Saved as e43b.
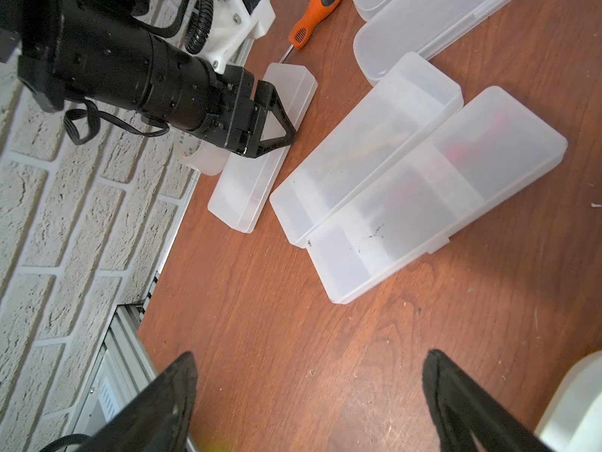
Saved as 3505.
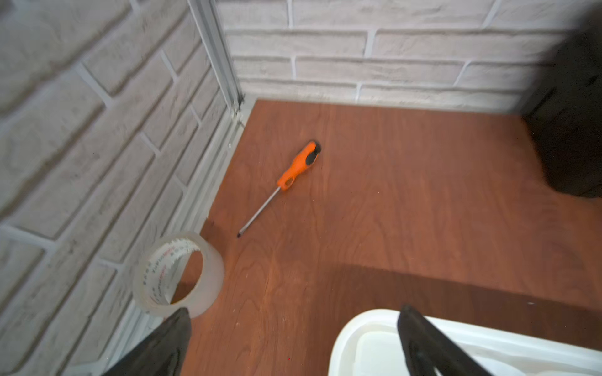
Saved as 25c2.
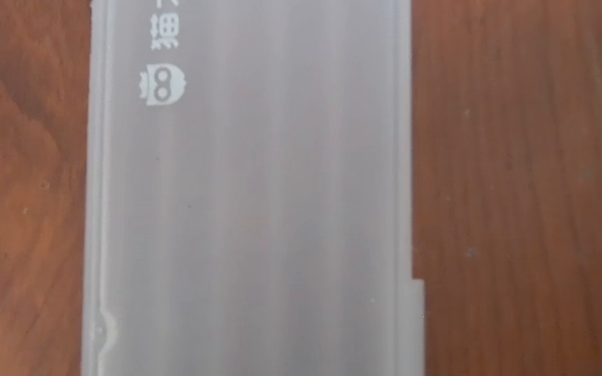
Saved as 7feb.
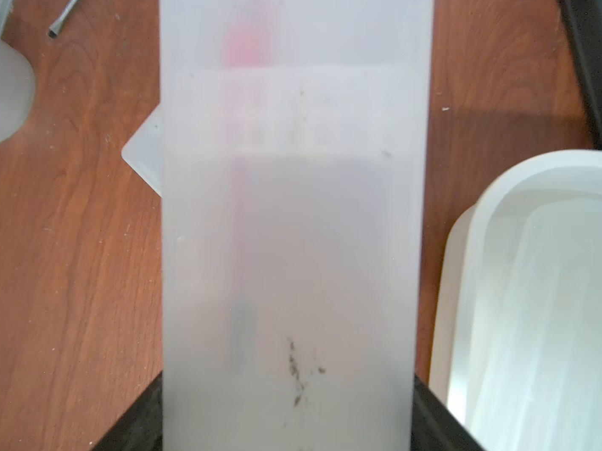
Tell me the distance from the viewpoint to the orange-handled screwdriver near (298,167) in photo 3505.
14.2 in
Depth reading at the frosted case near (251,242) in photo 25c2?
4.4 in
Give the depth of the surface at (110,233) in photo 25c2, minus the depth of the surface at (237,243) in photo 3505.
-8.4 in
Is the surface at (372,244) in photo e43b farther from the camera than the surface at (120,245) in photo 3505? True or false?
false
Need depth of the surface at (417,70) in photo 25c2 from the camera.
5.1 in
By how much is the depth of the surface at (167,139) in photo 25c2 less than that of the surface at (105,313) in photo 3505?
6.5 in
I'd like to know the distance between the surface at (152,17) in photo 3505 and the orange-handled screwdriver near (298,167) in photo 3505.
11.6 in
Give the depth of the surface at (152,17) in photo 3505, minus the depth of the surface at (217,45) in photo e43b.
2.9 in
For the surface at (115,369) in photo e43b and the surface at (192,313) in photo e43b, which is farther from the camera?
the surface at (115,369) in photo e43b
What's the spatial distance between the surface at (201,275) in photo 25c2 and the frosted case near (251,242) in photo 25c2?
0.6 in
